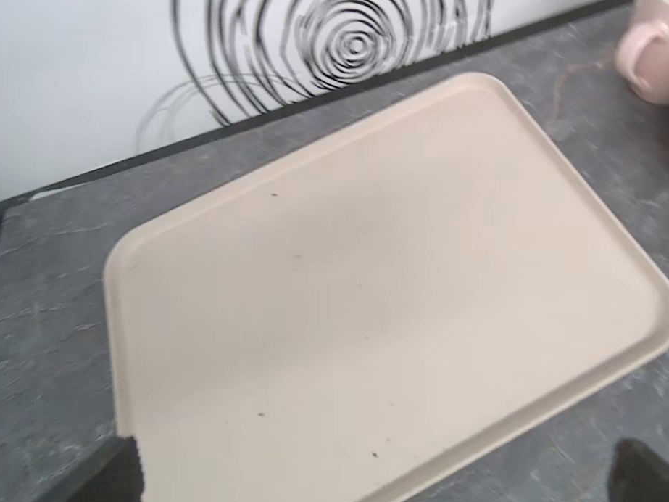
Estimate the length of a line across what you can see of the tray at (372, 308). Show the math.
True size: about 27.2 cm
Opposite edges: (254, 171), (428, 485)
Size in the image = sqrt((428 - 254)^2 + (485 - 171)^2) = 359 px
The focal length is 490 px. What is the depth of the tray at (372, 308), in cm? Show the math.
Distance from the camera = focal length * true size / size in the image = 490 * 27.2 / 359 = 37.1 cm
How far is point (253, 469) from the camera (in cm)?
31.8
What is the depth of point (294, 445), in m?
0.322
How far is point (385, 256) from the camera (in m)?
0.385
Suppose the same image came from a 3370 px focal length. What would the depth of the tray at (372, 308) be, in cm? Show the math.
Distance from the camera = focal length * true size / size in the image = 3370 * 27.2 / 359 = 255.3 cm
